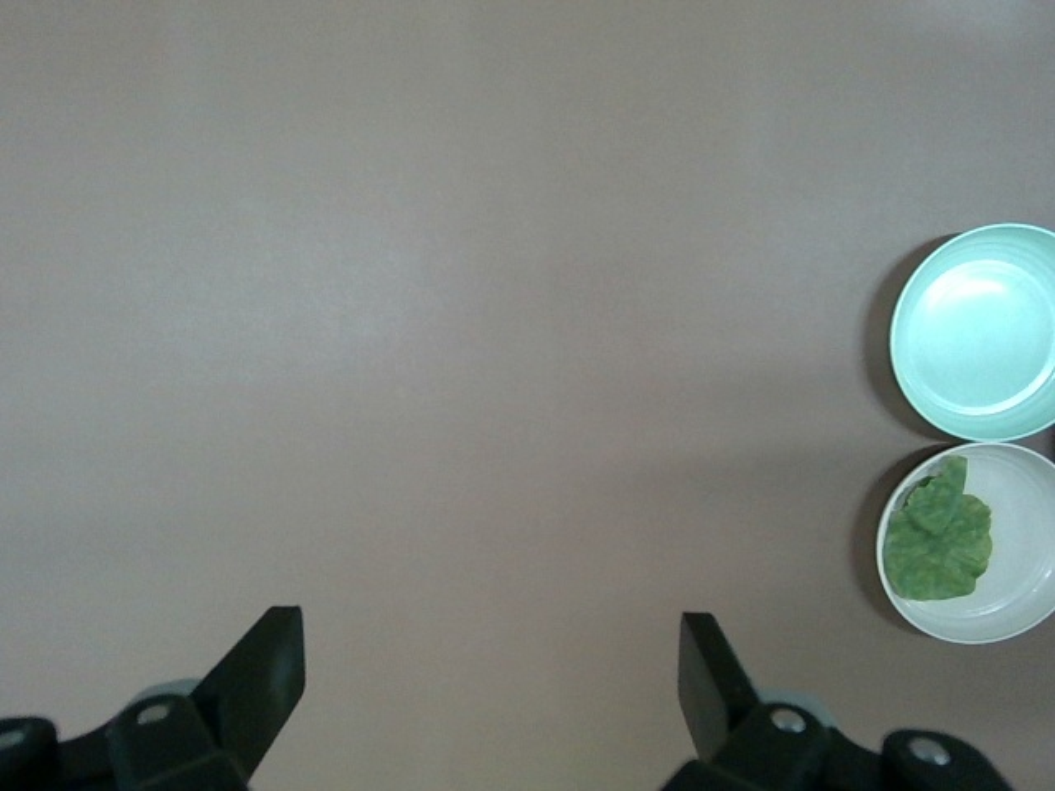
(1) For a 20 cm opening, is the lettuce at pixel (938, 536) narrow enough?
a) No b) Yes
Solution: b) Yes
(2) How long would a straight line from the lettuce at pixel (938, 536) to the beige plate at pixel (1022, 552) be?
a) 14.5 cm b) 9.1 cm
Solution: b) 9.1 cm
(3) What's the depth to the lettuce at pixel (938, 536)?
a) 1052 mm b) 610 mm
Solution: b) 610 mm
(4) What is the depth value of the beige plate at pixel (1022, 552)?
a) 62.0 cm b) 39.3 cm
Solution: a) 62.0 cm
